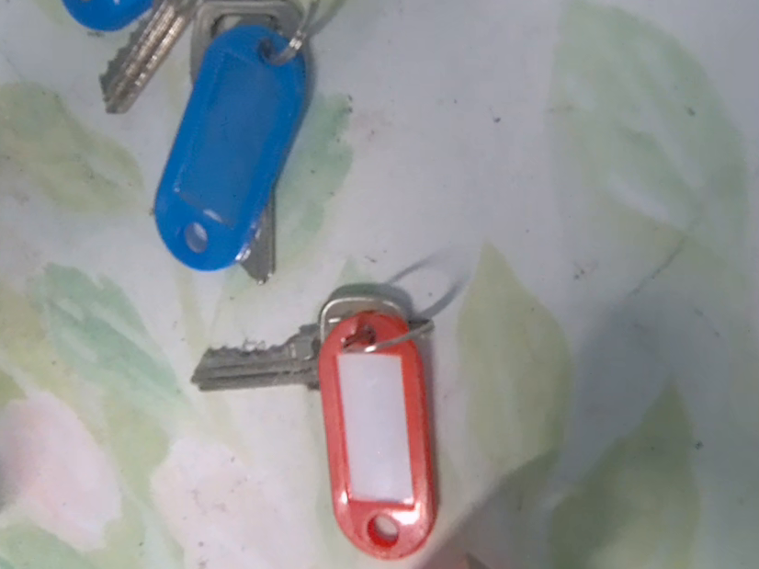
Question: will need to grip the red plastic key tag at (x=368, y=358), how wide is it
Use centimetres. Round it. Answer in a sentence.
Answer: The red plastic key tag at (x=368, y=358) measures 2 centimetres across.

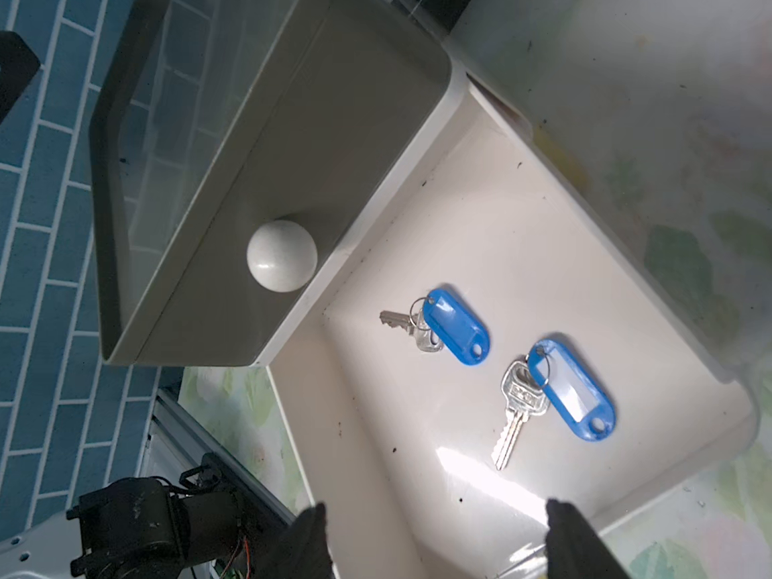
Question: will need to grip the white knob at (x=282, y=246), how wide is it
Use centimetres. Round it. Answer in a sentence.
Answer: The white knob at (x=282, y=246) measures 3 centimetres across.

